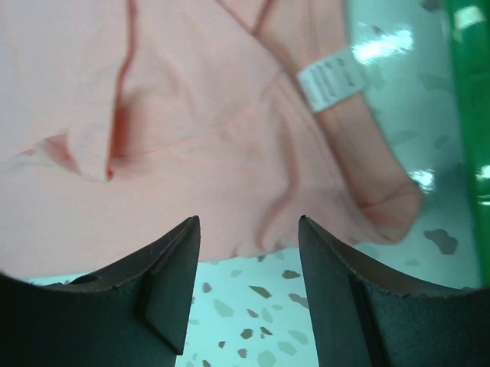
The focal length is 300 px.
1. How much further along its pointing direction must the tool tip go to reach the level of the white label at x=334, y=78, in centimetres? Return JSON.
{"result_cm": 7.7}
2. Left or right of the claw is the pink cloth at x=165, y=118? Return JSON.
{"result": "left"}
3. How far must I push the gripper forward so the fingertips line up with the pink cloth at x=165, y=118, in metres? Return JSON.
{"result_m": 0.103}
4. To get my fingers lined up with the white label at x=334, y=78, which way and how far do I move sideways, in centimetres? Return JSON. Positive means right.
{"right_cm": 4.9}
